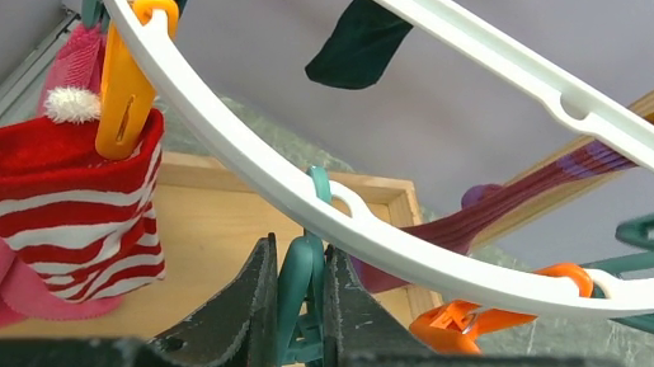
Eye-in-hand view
If you faced the camera, which of your ears, left or right, would be nearer to the red-and-white striped sock near (71, 210)? right
Suppose a light puff of air blows the red-and-white striped sock near (71, 210) slightly toward the camera's left. Do the red-and-white striped sock near (71, 210) and the teal clip near (295, 337) end up further apart or closer together? further apart
If the teal clip near (295, 337) were pushed straight away from the orange clip near (128, 93), which way would it move from the camera's view, left or right? right
If this photo were rotated 180 degrees, which would then sit nearer the top edge, the teal clip near (295, 337) or the orange clip near (128, 93)? the teal clip
